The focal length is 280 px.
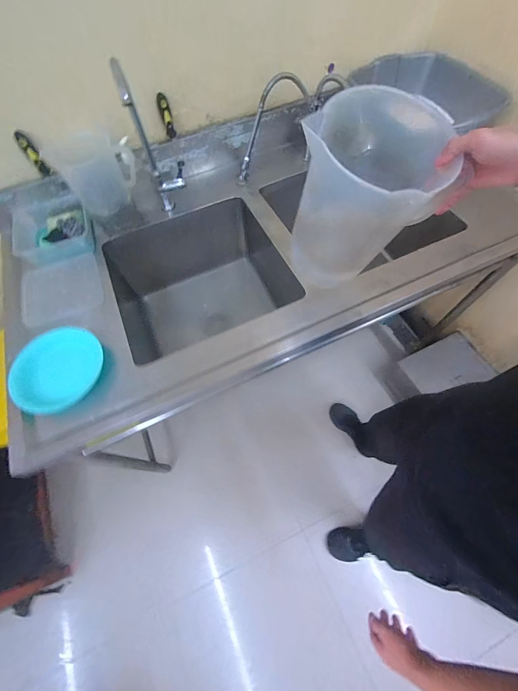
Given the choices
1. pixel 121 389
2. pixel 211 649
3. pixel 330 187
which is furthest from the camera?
pixel 211 649

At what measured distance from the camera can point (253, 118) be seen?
872mm

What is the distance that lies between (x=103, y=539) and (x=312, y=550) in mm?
1078

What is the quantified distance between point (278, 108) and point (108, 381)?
0.941 m

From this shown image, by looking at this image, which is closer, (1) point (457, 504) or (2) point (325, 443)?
(1) point (457, 504)

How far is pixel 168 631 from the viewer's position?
124.2cm

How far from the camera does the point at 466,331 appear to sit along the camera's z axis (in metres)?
1.145

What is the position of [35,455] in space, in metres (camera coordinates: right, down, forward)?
(-0.432, 0.212, 0.543)

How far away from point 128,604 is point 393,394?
5.320 feet

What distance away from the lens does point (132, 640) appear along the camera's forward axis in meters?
1.203

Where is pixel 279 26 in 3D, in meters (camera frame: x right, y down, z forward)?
(0.054, -0.857, 0.753)

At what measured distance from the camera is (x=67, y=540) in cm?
134.6

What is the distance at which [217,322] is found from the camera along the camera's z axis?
3.772 ft

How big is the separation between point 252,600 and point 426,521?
1023 millimetres

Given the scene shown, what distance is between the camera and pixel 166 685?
1.113 metres

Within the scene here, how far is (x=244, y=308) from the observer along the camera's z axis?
3.853 feet

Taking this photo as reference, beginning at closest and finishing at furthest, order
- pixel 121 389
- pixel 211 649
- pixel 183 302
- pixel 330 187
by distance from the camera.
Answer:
pixel 330 187 → pixel 121 389 → pixel 183 302 → pixel 211 649

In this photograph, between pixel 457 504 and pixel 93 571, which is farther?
pixel 93 571

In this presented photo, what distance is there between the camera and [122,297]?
1008 mm

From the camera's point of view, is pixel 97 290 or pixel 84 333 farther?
pixel 97 290

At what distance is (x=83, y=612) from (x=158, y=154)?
6.101 feet

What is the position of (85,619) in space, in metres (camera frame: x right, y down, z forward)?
(-0.759, 1.201, 1.228)

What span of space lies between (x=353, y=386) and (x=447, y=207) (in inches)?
45.11
